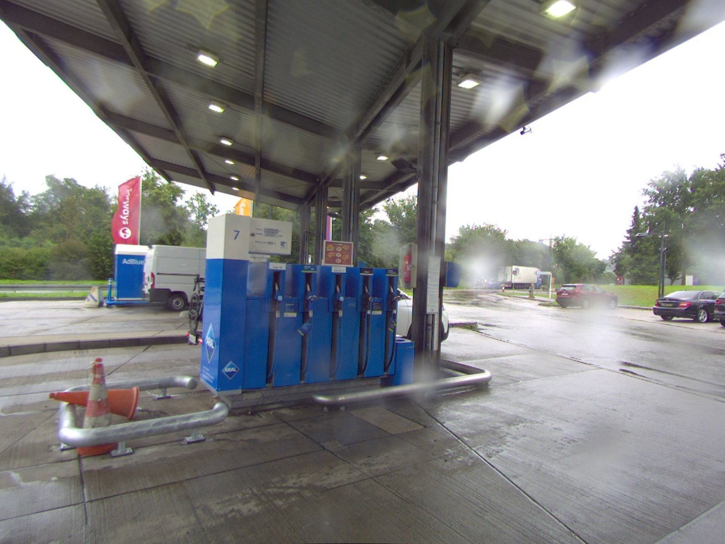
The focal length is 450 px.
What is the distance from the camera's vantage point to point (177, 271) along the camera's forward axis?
56.0 feet

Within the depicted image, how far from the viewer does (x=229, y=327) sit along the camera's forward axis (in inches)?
180

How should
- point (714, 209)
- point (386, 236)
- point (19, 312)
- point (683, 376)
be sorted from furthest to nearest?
point (386, 236)
point (714, 209)
point (19, 312)
point (683, 376)

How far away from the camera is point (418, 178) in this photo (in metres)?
6.40

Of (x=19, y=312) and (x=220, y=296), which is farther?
(x=19, y=312)

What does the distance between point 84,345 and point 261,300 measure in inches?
209

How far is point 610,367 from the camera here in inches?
295

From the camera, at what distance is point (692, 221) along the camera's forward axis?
1782 inches

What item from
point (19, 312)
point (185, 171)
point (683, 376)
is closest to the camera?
point (683, 376)

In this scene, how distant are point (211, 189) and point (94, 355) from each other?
1858cm

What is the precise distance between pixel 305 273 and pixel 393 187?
50.2ft

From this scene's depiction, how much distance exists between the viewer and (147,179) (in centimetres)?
4062

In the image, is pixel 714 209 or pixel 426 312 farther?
pixel 714 209

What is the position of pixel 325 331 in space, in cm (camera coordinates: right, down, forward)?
(-44, 67, 524)

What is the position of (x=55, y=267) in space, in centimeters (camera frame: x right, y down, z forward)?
(-2619, -37, 3742)

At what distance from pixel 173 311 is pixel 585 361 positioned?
13171mm

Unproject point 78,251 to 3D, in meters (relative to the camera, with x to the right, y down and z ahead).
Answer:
(-24.22, -1.69, 37.52)

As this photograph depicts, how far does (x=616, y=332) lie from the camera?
41.9 ft

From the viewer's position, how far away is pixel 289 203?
88.1 feet

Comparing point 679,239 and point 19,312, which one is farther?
point 679,239

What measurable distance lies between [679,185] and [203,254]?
56.6m

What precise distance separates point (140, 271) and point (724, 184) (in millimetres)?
51902

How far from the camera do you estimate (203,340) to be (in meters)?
4.66
